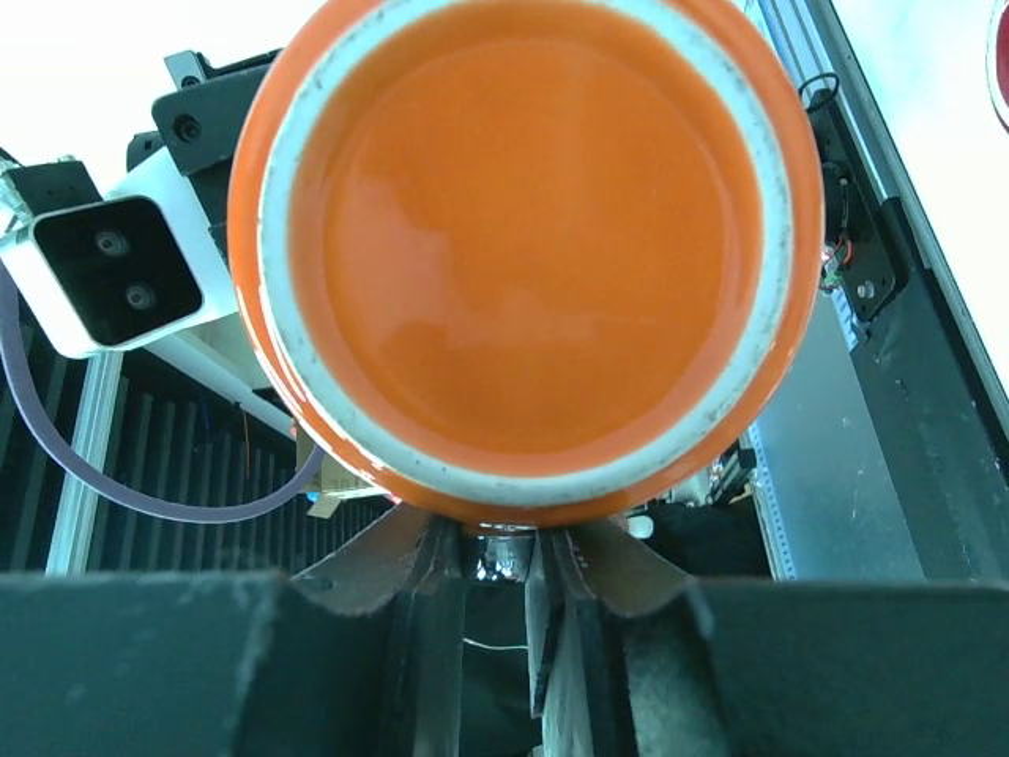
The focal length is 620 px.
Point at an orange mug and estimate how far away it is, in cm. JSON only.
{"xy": [527, 221], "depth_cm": 9.9}
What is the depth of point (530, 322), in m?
0.101
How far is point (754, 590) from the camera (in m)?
0.033
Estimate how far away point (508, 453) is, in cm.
9.9
